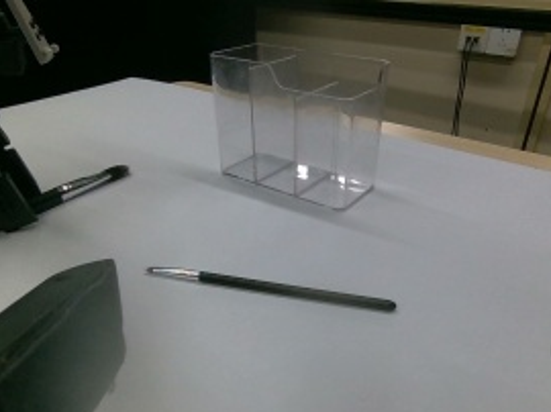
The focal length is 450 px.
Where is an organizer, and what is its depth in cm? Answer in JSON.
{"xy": [298, 96], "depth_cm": 30.7}
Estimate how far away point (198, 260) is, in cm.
28.4
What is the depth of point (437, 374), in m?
0.21
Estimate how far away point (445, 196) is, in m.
0.36
